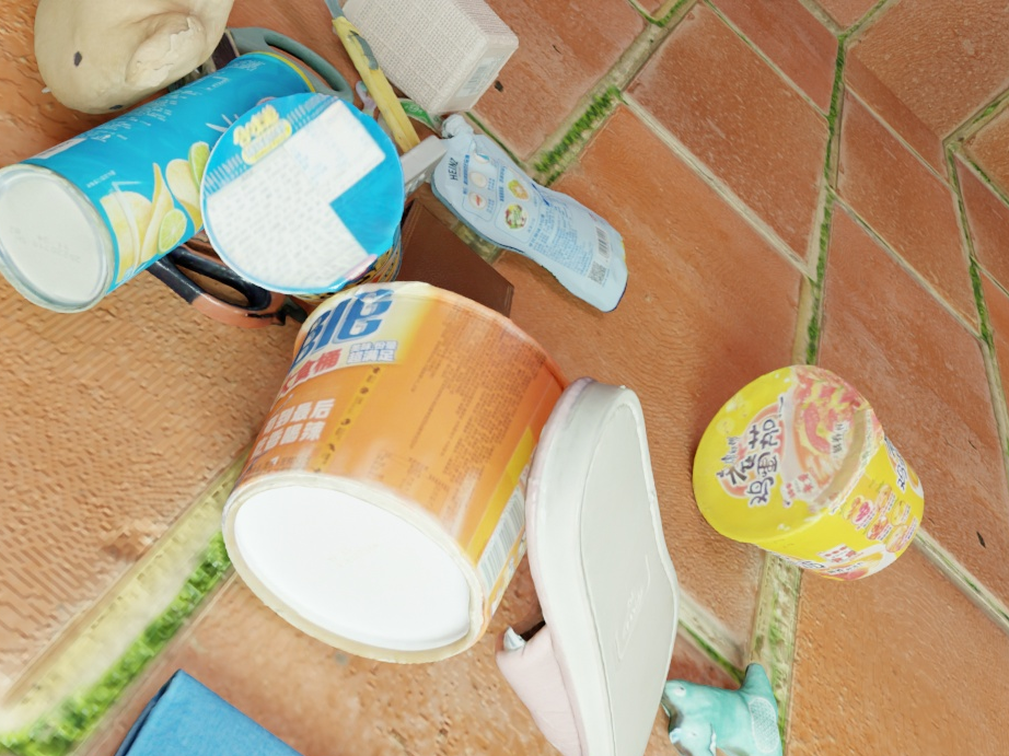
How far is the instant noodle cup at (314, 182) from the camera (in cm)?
52.4
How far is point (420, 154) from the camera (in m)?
0.79
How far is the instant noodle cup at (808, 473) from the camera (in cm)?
72.6
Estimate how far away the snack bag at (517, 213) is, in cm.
79.0
